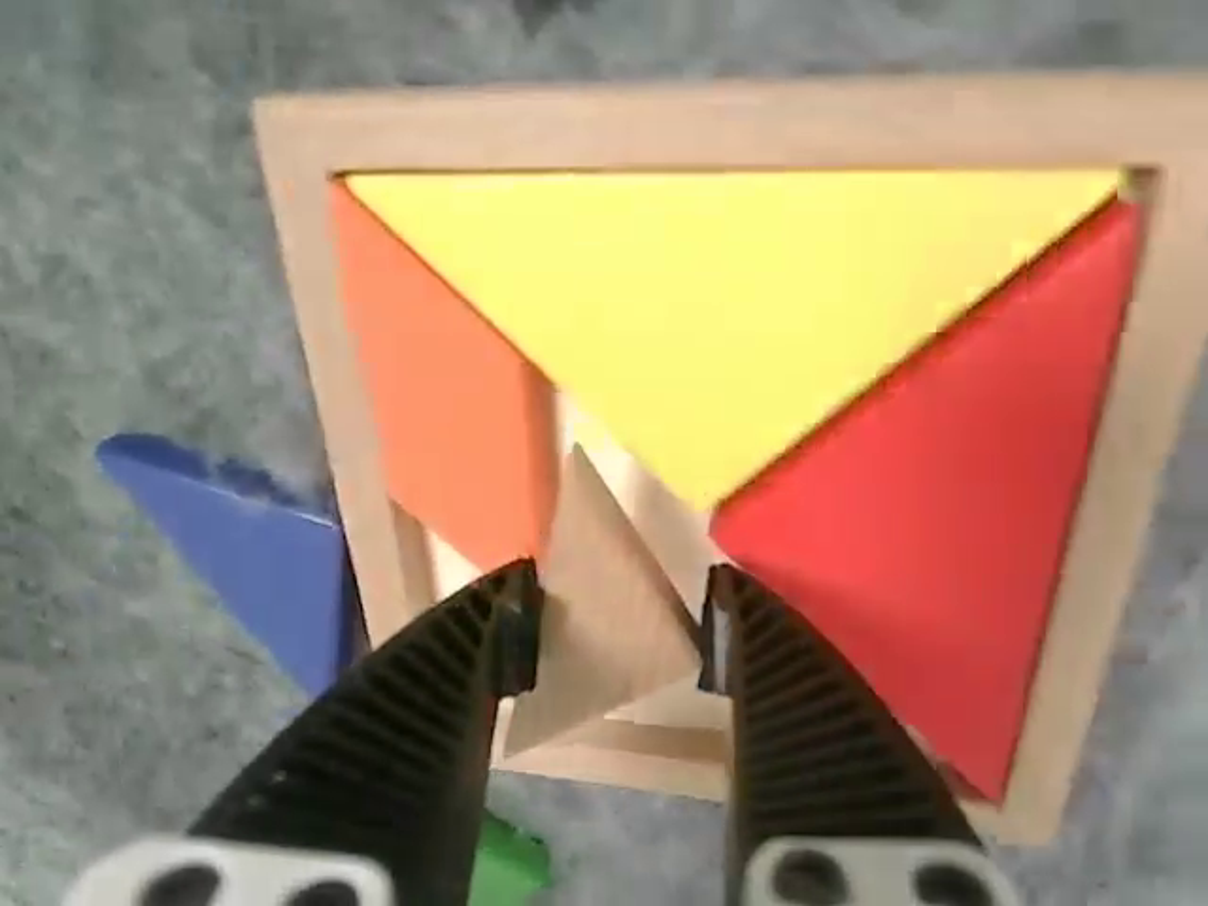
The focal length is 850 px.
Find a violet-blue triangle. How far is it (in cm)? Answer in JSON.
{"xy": [229, 540], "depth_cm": 16.2}
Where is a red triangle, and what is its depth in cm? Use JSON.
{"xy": [946, 529], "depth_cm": 12.9}
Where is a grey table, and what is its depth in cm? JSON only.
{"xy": [114, 227], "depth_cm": 13.9}
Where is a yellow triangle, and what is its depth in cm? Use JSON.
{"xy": [737, 302], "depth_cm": 11.8}
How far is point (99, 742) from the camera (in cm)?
20.0
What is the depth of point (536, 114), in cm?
11.3
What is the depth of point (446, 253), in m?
0.12
